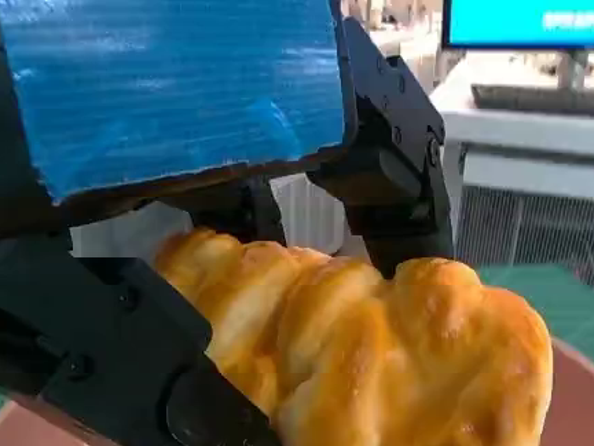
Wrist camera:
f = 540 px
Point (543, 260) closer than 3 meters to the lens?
yes
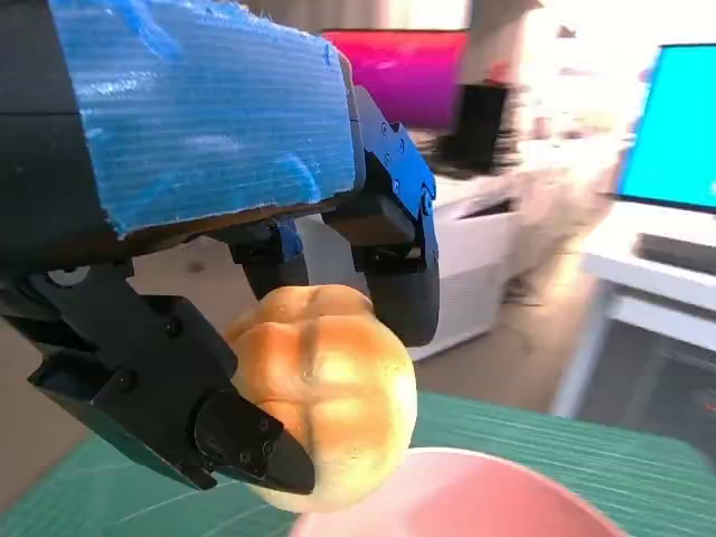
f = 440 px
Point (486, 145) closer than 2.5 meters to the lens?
yes
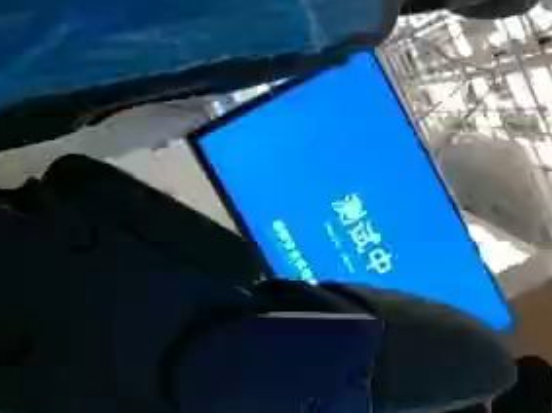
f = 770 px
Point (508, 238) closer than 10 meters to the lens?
yes
